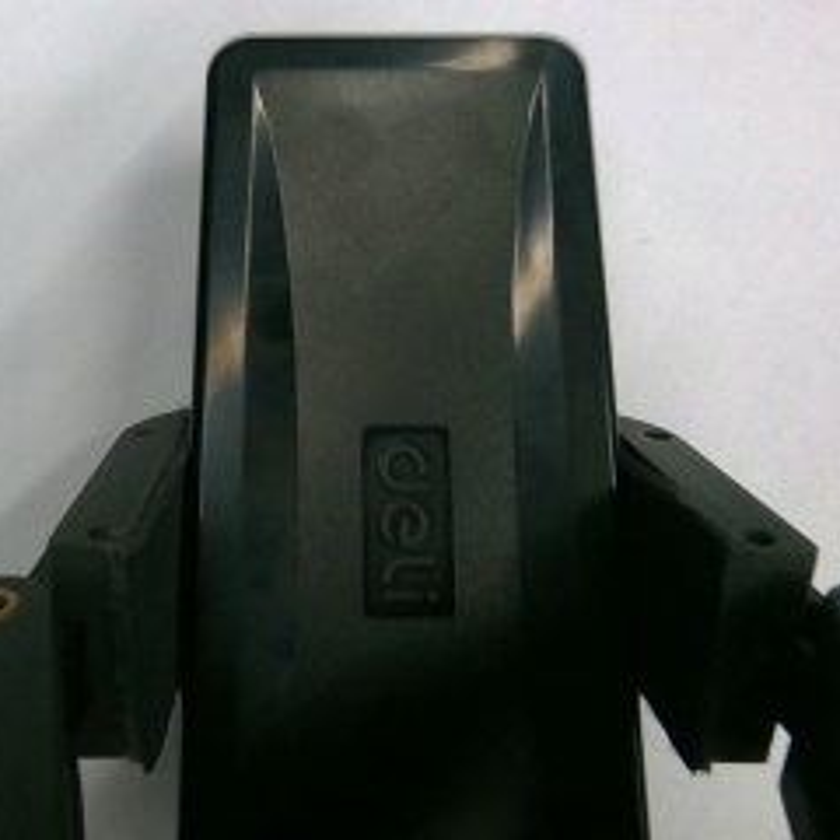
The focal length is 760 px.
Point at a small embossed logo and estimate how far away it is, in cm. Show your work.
Position in the image: (404, 453)
Edges: (404, 427), (410, 613)
Size in pixels = sqrt((410 - 404)^2 + (613 - 427)^2) = 186 px
True size: about 1.9 cm
Depth = focal length * true size / size in pixels = 760 * 1.9 / 186 = 7.8 cm
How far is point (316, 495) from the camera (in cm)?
7.8
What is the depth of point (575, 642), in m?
0.08
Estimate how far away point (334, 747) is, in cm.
7.3
